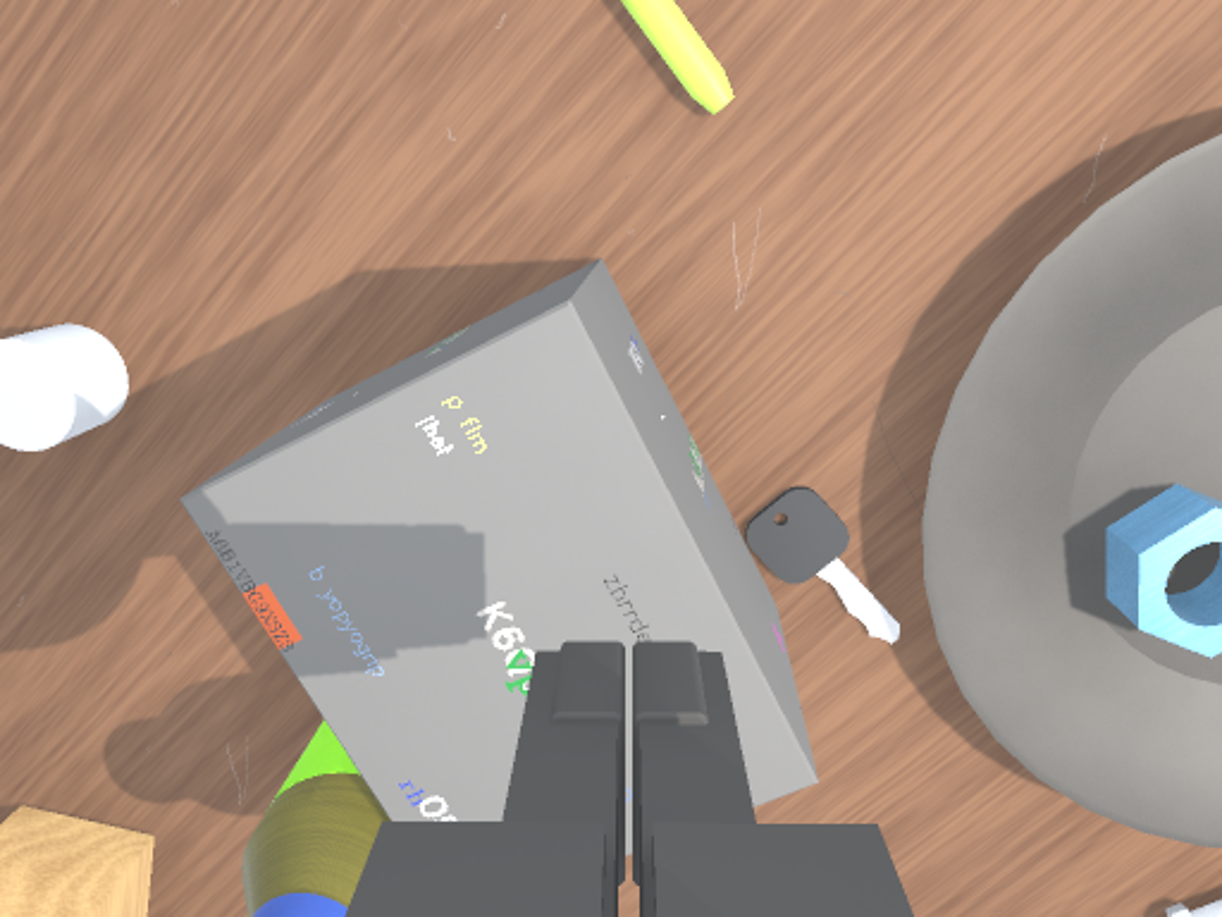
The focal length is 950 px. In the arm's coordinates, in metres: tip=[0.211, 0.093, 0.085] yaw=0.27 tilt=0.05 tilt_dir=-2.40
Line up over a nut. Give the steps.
Nut: pixel (1149, 562)
Spot straight below the gripper: (640, 564)
Error right in the picture ≈ 0.134 m
Error up in the picture ≈ -0.025 m
Picture right, in the arm's axes = (cos(yaw), sin(yaw)) = (cos(0.27), sin(0.27)) = (0.964, 0.267)
Picture up, in the arm's axes = (-sin(yaw), cos(yaw)) = (-0.267, 0.964)
Move = error right · picture right + error up · picture up = 0.134 · (0.964, 0.267) + (-0.025) · (-0.267, 0.964) = (0.136, 0.012) m
New position = tip + move = (0.211, 0.093) + (0.136, 0.012) = (0.347, 0.105) m
Length of the move = √(0.136² + 0.012²) = 0.137 m
Lined up before moving (within 0.02 m)? 0.137 ≥ 0.02, so no
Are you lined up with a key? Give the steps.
Key: pixel (815, 552)
Spot straight below the gripper: (640, 564)
Error right in the picture ≈ 0.049 m
Error up in the picture ≈ -0.032 m
Picture right, in the arm's axes = (cos(yaw), sin(yaw)) = (cos(0.27), sin(0.27)) = (0.964, 0.267)
Picture up, in the arm's axes = (-sin(yaw), cos(yaw)) = (-0.267, 0.964)
Move = error right · picture right + error up · picture up = 0.049 · (0.964, 0.267) + (-0.032) · (-0.267, 0.964) = (0.056, -0.018) m
New position = tip + move = (0.211, 0.093) + (0.056, -0.018) = (0.267, 0.075) m
Length of the move = √(0.056² + (-0.018)²) = 0.059 m
Lined up (within 0.02 m)? 0.059 ≥ 0.02, so no
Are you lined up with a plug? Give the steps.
Plug: pixel (683, 51)
Spot straight below the gripper: (640, 564)
Error right in the picture ≈ 0.008 m
Error up in the picture ≈ 0.106 m
Picture right, in the arm's axes = (cos(yaw), sin(yaw)) = (cos(0.27), sin(0.27)) = (0.964, 0.267)
Picture up, in the arm's axes = (-sin(yaw), cos(yaw)) = (-0.267, 0.964)
Move = error right · picture right + error up · picture up = 0.008 · (0.964, 0.267) + 0.106 · (-0.267, 0.964) = (-0.021, 0.104) m
New position = tip + move = (0.211, 0.093) + (-0.021, 0.104) = (0.190, 0.197) m
Length of the move = √((-0.021)² + 0.104²) = 0.106 m
Lined up (within 0.02 m)? 0.106 ≥ 0.02, so no
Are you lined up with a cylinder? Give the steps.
Cylinder: pixel (58, 385)
Spot straight below the gripper: (640, 564)
Error right in the picture ≈ -0.160 m
Error up in the picture ≈ 0.023 m
Picture right, in the arm's axes = (cos(yaw), sin(yaw)) = (cos(0.27), sin(0.27)) = (0.964, 0.267)
Picture up, in the arm's axes = (-sin(yaw), cos(yaw)) = (-0.267, 0.964)
Move = error right · picture right + error up · picture up = -0.160 · (0.964, 0.267) + 0.023 · (-0.267, 0.964) = (-0.160, -0.021) m
New position = tip + move = (0.211, 0.093) + (-0.160, -0.021) = (0.051, 0.072) m
Length of the move = √((-0.160)² + (-0.021)²) = 0.161 m
Lined up (within 0.02 m)? 0.161 ≥ 0.02, so no
